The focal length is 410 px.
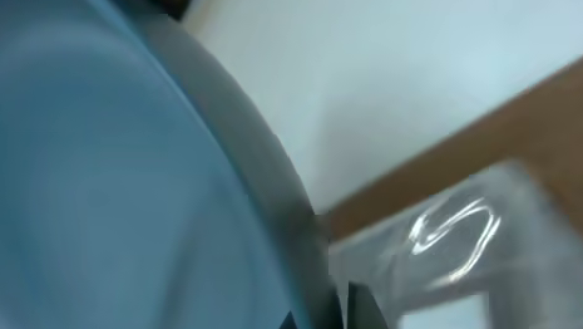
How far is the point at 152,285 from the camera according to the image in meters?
0.15

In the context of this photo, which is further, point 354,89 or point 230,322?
point 354,89

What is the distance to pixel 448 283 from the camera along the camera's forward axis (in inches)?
18.47

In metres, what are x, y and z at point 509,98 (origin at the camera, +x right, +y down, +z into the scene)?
(0.291, -0.088, 0.517)

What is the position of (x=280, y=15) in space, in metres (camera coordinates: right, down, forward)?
(-0.013, -0.178, 0.487)

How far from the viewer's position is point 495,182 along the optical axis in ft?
1.04

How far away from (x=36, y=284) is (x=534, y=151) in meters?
0.48

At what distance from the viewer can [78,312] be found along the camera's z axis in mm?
171

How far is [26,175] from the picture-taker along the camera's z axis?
16.3 cm

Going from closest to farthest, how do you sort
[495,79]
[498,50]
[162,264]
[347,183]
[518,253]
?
[162,264] < [518,253] < [498,50] < [495,79] < [347,183]

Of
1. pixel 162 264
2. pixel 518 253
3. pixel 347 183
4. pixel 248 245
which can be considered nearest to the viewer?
pixel 248 245

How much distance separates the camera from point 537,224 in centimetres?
40.6

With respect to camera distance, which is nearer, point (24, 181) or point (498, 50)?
point (24, 181)

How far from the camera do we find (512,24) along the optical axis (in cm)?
43.9

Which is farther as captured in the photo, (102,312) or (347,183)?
(347,183)

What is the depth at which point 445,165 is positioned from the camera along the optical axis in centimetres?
56.7

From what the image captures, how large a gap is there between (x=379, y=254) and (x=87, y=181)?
1.164 ft

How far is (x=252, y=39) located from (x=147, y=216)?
1.355 feet

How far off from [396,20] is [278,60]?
0.16 meters

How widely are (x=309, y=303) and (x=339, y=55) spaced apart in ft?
1.56

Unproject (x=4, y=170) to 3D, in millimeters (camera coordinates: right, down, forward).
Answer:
(-110, 2, 165)

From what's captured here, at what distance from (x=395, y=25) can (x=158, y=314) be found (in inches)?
16.54

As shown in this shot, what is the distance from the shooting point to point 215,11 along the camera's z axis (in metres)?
0.50
